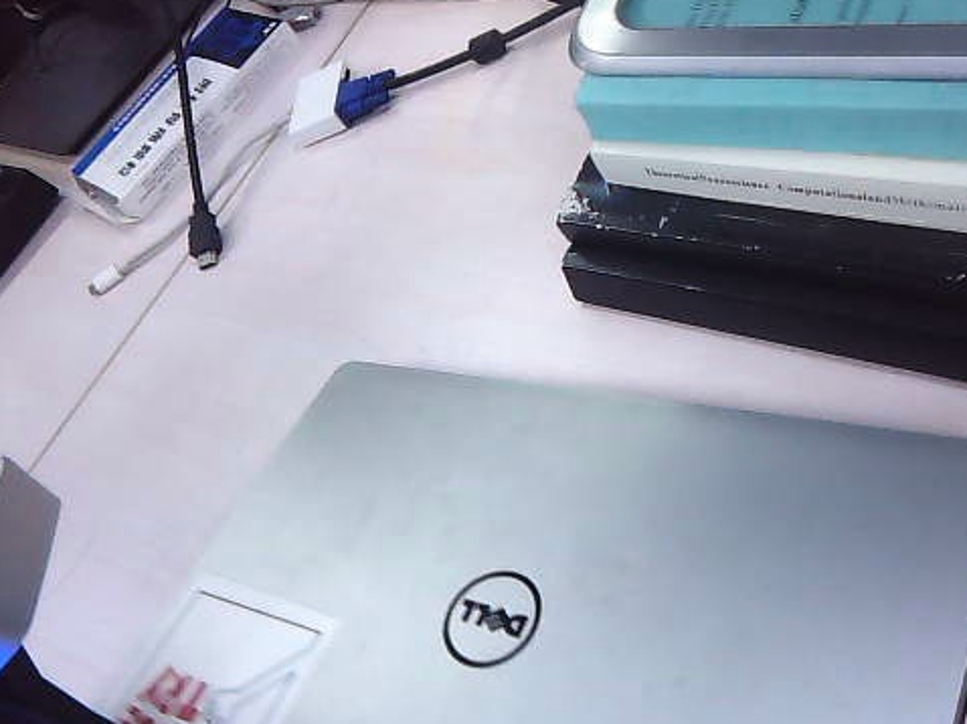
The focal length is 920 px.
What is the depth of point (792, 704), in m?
0.31
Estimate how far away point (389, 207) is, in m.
0.57
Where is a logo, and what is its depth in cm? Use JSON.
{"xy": [492, 615], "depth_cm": 37.1}
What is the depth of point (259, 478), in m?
0.47
